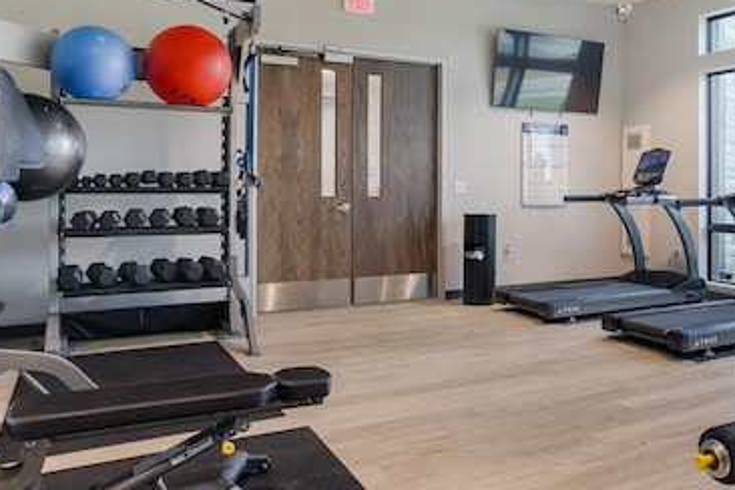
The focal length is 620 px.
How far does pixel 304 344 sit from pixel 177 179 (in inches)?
58.6

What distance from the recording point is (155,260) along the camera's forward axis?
4.82 meters

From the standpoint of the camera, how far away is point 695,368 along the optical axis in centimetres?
382

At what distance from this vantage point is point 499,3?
20.6 feet

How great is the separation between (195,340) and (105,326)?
0.68 meters

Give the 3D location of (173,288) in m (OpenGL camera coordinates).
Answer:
(-1.29, -0.27, -4.54)

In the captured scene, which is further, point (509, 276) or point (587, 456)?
point (509, 276)

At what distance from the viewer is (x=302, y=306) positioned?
5932 mm

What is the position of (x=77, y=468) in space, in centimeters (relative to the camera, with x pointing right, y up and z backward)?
(-113, -88, -279)

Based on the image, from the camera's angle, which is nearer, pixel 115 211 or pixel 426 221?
pixel 115 211

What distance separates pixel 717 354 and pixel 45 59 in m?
4.80

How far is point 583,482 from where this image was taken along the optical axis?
2425 mm

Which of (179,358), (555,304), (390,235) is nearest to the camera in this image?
(179,358)

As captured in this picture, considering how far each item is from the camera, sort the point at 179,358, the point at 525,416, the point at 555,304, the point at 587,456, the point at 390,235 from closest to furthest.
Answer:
1. the point at 587,456
2. the point at 525,416
3. the point at 179,358
4. the point at 555,304
5. the point at 390,235

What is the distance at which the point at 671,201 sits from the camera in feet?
17.1

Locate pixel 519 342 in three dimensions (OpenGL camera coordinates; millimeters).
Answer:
(1142, -714, -4578)

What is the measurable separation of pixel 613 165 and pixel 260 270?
4192 mm

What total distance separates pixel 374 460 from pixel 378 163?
376cm

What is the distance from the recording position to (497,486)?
2.43 m

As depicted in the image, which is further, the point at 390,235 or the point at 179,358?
the point at 390,235

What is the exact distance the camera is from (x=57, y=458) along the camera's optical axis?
2900mm

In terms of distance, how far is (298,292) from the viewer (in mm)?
5908

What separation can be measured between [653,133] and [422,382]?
4575 mm
